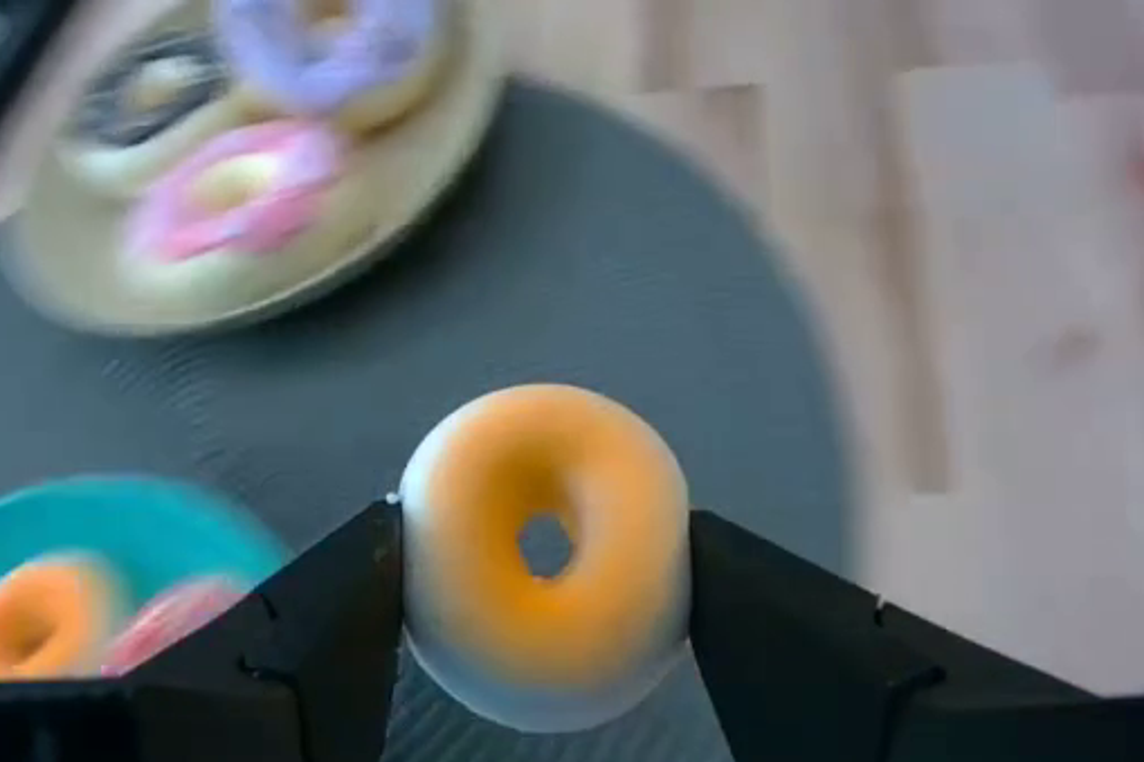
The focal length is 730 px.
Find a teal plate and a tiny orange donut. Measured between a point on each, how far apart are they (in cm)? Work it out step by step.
Teal plate: at (160, 529), depth ≈ 20.0 cm
Tiny orange donut: at (547, 650), depth ≈ 9.3 cm
Offset in the image plane ≈ 9.8 cm
Depth offset = 20.0 − 9.3 = 10.7 cm
Straight-line distance = √(offset in the image plane² + depth offset²) = √(9.8² + 10.7²) = 14.5 cm
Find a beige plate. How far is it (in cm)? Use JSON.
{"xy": [61, 250], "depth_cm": 27.6}
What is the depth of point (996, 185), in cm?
21.5
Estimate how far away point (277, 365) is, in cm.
24.5
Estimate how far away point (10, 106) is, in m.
0.374
